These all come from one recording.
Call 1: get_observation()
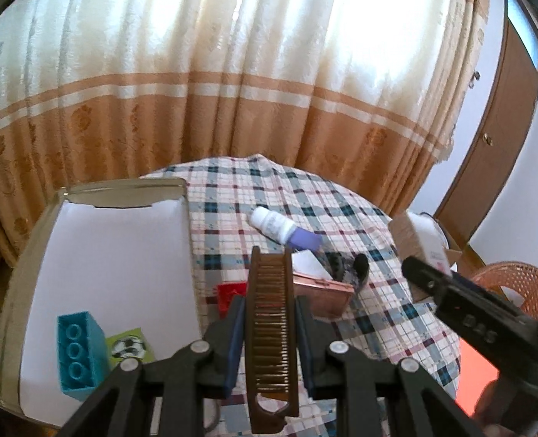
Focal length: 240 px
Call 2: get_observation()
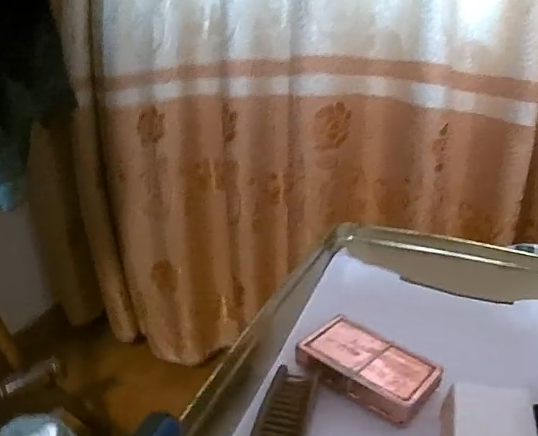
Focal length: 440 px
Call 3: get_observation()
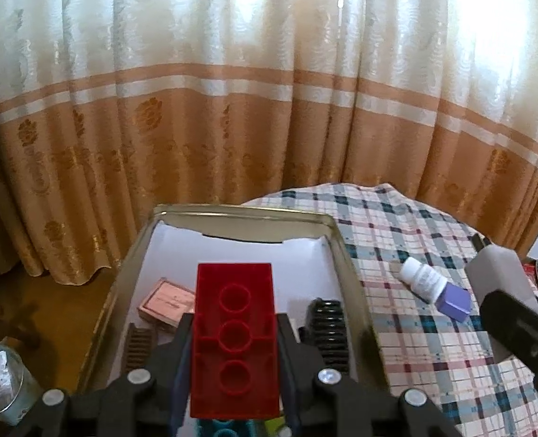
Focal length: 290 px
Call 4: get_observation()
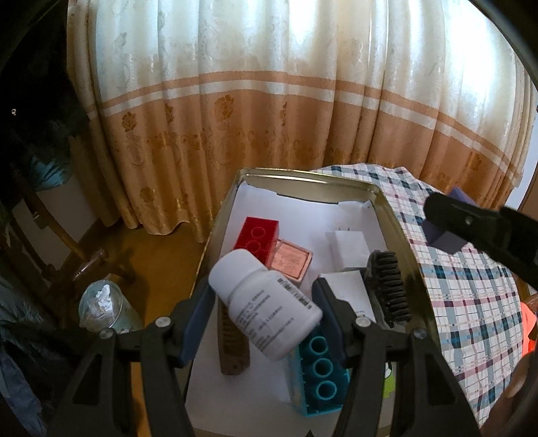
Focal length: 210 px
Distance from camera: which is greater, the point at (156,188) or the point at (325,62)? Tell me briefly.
Farther: the point at (156,188)

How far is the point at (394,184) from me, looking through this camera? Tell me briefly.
13.8 inches from the camera.

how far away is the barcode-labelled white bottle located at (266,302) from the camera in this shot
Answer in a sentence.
The barcode-labelled white bottle located at (266,302) sits about 3.4 inches away.

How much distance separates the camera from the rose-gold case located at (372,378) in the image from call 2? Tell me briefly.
Depth: 8.0 inches.

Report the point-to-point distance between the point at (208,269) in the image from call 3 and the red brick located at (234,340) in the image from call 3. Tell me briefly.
Close to 1.3 inches.

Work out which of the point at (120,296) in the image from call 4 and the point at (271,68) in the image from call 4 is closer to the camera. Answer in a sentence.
It looks like the point at (271,68) in the image from call 4 is nearer.

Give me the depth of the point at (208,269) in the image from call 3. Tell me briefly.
Looks like 4.6 inches.

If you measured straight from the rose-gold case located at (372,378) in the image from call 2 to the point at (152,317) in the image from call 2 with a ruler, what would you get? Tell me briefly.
Estimated: 36.8 inches.

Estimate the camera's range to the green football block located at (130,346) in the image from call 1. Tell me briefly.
About 5.1 inches.

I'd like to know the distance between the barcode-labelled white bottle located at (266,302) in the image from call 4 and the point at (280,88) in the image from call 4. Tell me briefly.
approx 21.3 inches

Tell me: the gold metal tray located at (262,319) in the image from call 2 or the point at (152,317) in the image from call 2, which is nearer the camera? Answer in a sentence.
The gold metal tray located at (262,319) in the image from call 2 is closer.

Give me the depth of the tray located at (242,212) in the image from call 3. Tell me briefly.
Roughly 12.3 inches.

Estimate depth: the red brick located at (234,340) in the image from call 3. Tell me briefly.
4.0 inches.

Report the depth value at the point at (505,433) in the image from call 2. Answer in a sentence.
I'd say 5.9 inches.

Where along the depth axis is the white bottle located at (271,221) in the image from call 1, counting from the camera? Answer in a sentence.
That's 12.2 inches.

